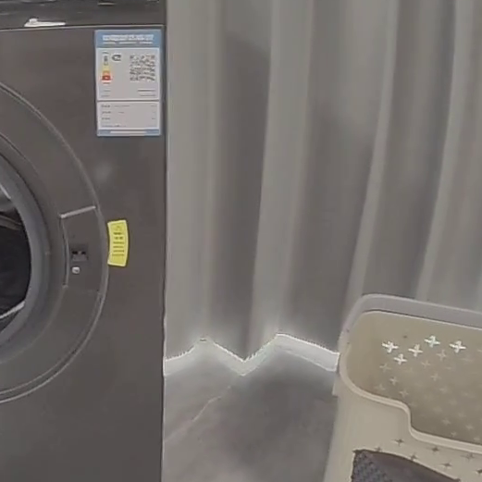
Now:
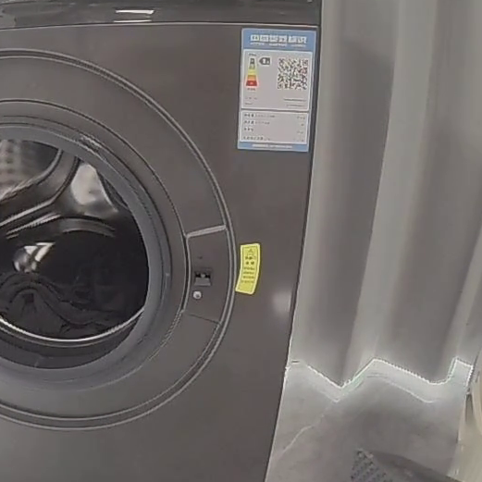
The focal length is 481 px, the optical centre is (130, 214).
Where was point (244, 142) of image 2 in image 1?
[103, 130]
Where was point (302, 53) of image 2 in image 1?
[149, 49]
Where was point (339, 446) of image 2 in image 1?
[245, 414]
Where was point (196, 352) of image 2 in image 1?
[81, 324]
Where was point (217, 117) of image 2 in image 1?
[79, 110]
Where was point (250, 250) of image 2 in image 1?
[117, 226]
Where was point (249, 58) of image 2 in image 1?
[103, 56]
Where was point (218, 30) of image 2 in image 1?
[75, 33]
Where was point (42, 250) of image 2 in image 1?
out of view
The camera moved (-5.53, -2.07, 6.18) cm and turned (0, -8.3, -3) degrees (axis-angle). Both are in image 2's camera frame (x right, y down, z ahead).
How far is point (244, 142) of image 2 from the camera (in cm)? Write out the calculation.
In image 1: (103, 130)
Lens distortion: small
Without the rotation = (103, 130) rotated by (0, 8.3, 3) degrees = (177, 130)
Disparity in x = 177 - 244 = -67 px
Pixels from centre = 177 - 130 = 47 px
Depth = (focal length * move right - pixels from centre * move ahead) / disparity = (481 * (-5.53) - 47 * 6.18) / (-67) = (-2659.93 - 290.46) / (-67) = -2950.39 / (-67) = 44.0 cm
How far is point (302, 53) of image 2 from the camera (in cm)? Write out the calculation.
In image 1: (149, 49)
Lens distortion: too large to triangulate
Estimated depth: about 40.0 cm
